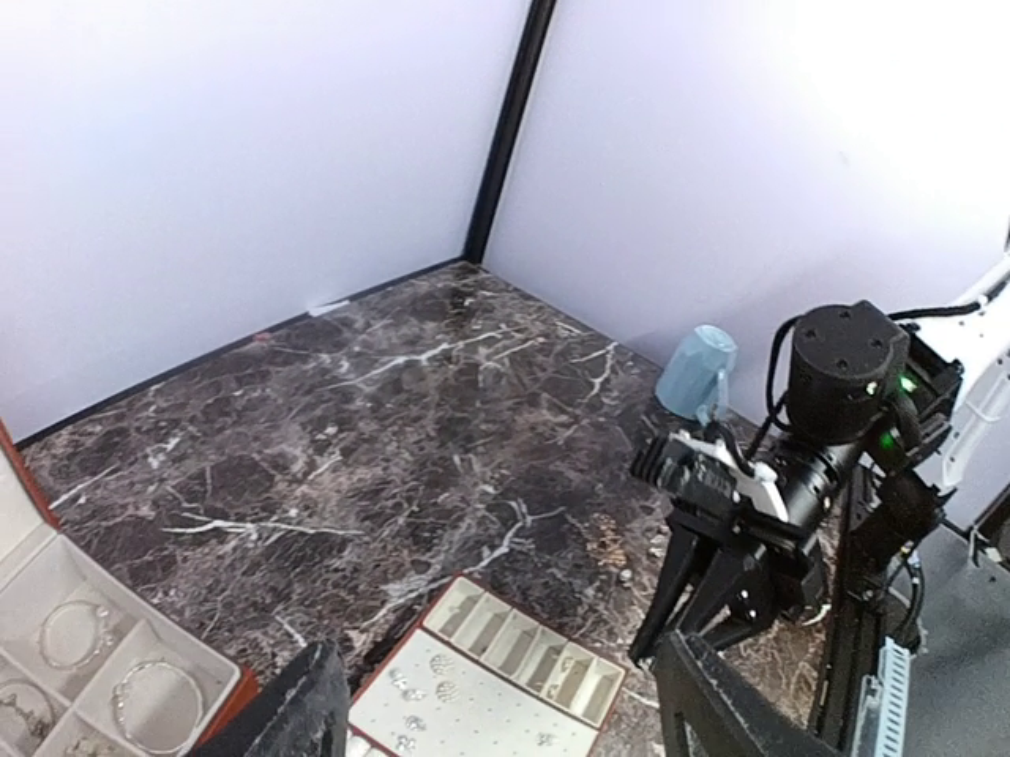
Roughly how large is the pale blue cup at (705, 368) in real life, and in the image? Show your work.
Actual size ≈ 12.5 cm
Edges: (681, 417), (724, 332)
Size in pixels = √((724 − 681)² + (417 − 332)²) = 95 px
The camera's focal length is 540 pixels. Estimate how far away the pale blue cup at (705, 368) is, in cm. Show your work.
Distance from the camera = focal length × actual size / size in pixels = 540 × 12.5 / 95 = 71.1 cm
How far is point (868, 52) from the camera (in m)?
0.494
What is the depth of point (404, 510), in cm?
46.3
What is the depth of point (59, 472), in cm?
37.3
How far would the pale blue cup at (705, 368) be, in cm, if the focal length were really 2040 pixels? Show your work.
Distance from the camera = focal length × actual size / size in pixels = 2040 × 12.5 / 95 = 268.4 cm
